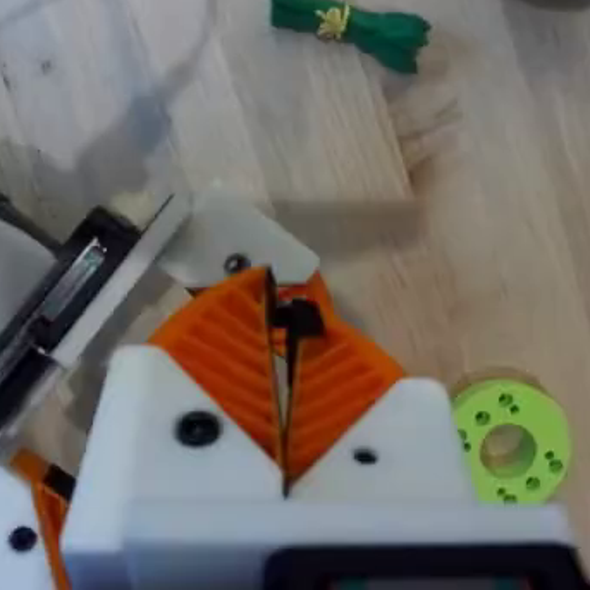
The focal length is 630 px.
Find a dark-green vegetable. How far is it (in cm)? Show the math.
Position in the image: (350, 24)
Opposite edges: (271, 10), (423, 47)
Apparent size = sqrt((423 - 271)^2 + (47 - 10)^2) = 156 px
True size ≈ 9.5 cm
Depth = focal length * true size / apparent size = 630 * 9.5 / 156 = 38.4 cm
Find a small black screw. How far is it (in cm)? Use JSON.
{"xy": [298, 317], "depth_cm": 18.0}
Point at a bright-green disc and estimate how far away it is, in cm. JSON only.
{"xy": [510, 439], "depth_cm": 42.7}
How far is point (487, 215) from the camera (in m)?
0.42
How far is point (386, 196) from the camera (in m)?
0.41
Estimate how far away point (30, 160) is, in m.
0.40
